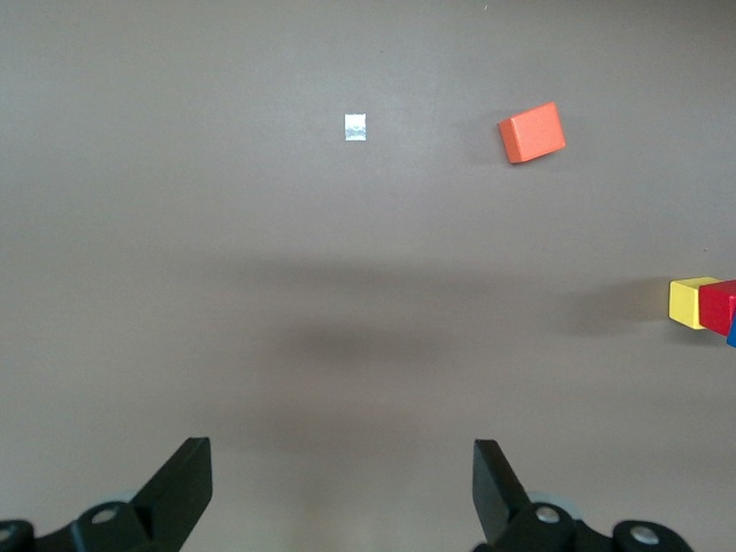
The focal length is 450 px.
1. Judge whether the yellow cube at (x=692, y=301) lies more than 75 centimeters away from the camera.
no
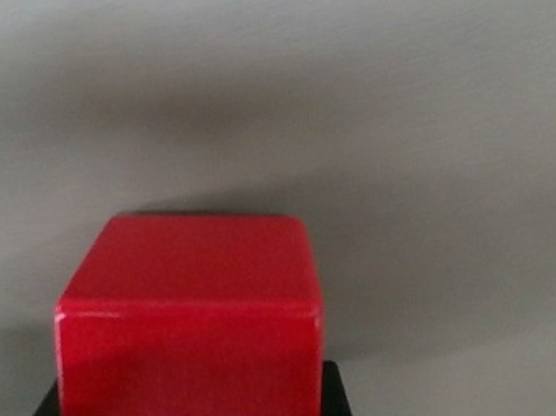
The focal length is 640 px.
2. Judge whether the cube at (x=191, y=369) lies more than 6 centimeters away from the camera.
yes
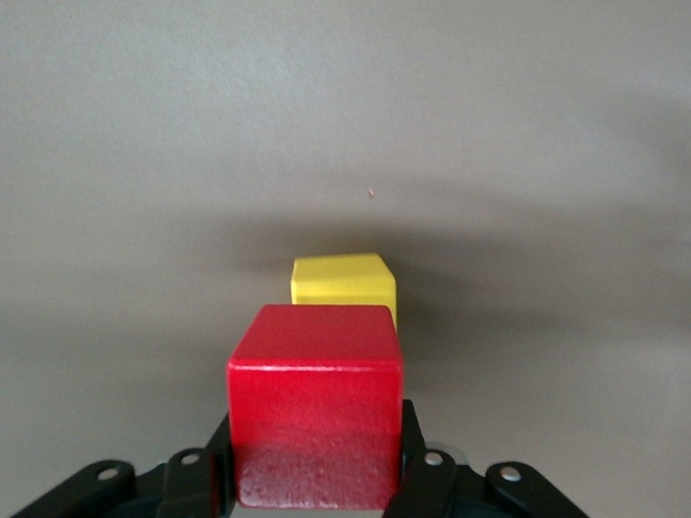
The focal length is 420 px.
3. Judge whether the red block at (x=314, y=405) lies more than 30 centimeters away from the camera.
no
